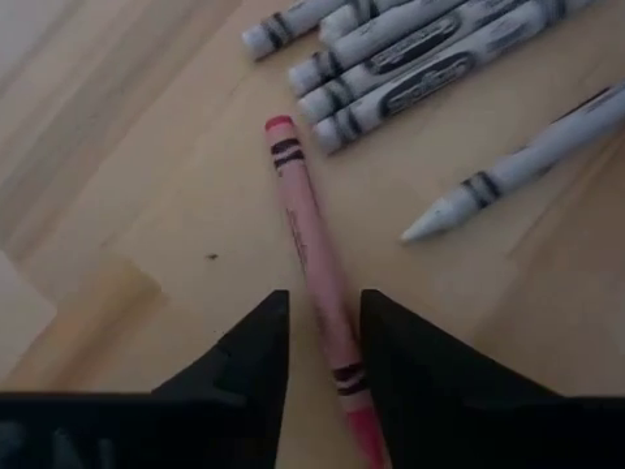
| distance between the pink-red crayon near <306, 235> and the surface at <432, 395> | 5.7 cm |
| distance from camera to the pink-red crayon near <306, 235> | 11.3 cm |
| camera depth of the surface at <63, 390> | 11.5 cm |
